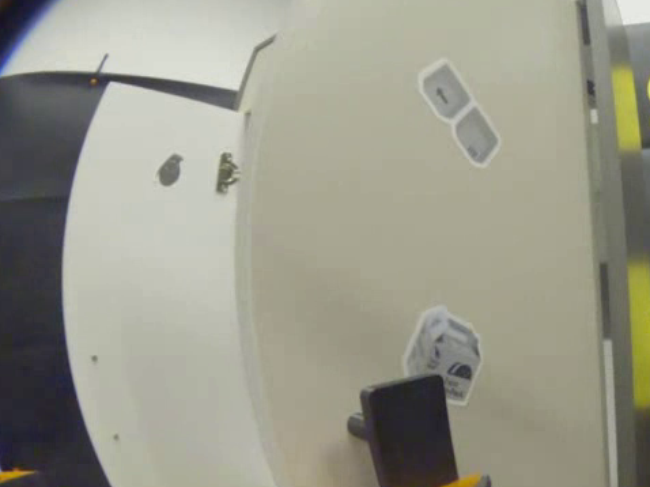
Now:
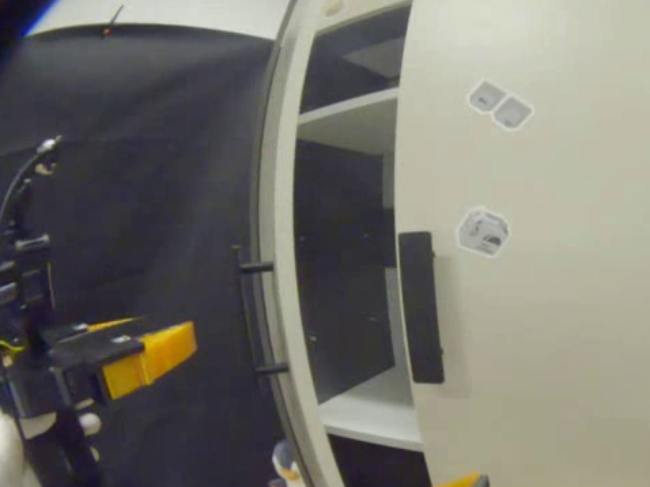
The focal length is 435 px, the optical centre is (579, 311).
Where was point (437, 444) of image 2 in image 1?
out of view
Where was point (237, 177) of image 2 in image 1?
hidden
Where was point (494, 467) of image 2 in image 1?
out of view
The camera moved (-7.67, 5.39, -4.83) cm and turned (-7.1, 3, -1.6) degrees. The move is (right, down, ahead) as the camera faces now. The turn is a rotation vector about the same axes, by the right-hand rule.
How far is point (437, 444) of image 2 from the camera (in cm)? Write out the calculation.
Match in image 1: out of view, so can't triangulate
Estimated depth ≈ 38.6 cm
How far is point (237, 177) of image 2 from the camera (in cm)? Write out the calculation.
Match in image 1: hidden, so can't triangulate
Estimated depth ≈ 57.7 cm
